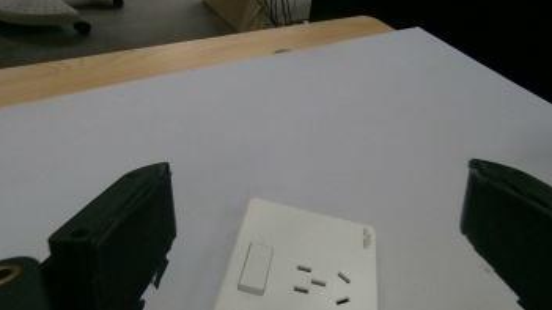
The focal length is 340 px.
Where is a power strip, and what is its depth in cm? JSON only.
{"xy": [294, 284], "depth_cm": 18.7}
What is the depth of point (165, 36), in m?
1.637
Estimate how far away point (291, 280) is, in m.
0.188
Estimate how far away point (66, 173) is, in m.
0.244
